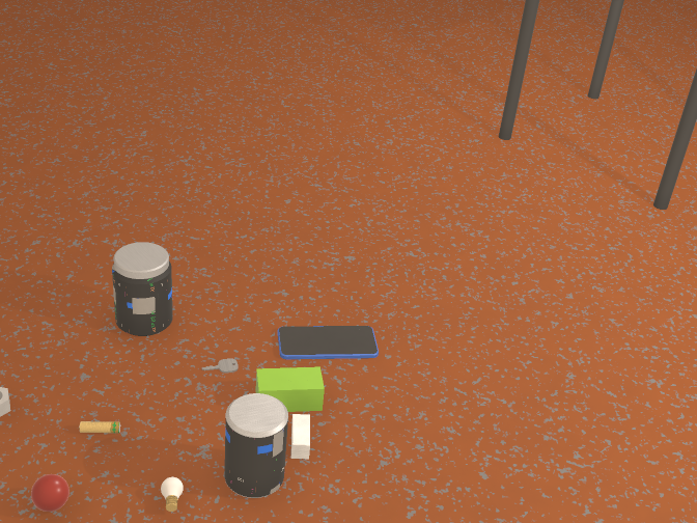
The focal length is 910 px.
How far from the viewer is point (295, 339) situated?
1.347 meters

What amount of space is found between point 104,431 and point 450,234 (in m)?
0.753

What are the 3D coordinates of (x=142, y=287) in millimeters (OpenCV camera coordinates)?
(-292, 38, 1280)

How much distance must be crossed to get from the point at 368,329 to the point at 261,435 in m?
0.380

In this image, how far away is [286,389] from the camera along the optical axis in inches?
47.55

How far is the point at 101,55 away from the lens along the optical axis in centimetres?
220.8

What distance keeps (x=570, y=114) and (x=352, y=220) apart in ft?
2.516

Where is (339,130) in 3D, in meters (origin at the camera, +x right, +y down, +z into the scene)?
(-0.019, -0.286, 1.975)

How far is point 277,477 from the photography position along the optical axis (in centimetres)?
109.5

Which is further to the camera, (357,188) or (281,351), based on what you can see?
(357,188)

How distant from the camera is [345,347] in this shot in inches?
52.90

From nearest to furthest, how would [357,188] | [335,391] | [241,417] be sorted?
1. [241,417]
2. [335,391]
3. [357,188]

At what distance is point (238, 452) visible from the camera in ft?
3.475

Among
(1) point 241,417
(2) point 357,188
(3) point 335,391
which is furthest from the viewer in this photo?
(2) point 357,188

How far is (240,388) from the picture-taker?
126.0cm

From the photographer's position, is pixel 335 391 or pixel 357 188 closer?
pixel 335 391

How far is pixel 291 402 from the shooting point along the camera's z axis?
1.221 m

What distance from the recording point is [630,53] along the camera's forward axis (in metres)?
2.548

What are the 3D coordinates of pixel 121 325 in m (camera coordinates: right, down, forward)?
(-0.334, 0.094, 1.327)

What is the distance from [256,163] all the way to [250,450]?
0.873m

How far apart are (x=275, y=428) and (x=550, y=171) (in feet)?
3.476

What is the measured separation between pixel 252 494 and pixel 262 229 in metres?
0.620
